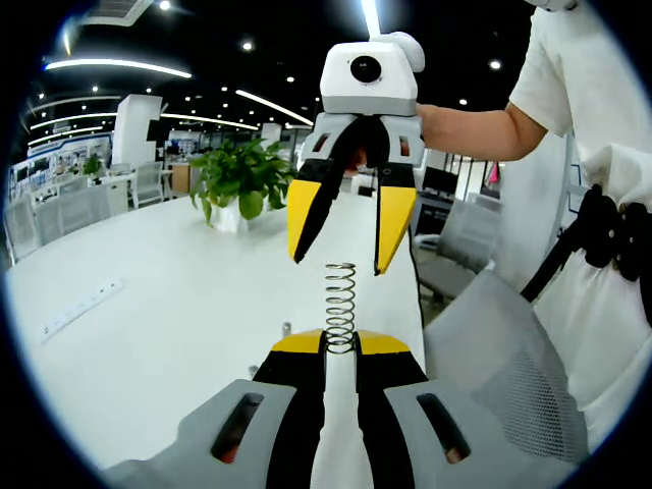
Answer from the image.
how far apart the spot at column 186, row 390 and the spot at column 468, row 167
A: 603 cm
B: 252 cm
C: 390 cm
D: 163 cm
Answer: A
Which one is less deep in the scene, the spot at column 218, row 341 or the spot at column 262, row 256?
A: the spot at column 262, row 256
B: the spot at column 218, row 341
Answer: B
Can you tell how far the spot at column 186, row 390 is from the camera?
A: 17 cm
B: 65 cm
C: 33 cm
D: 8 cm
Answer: A
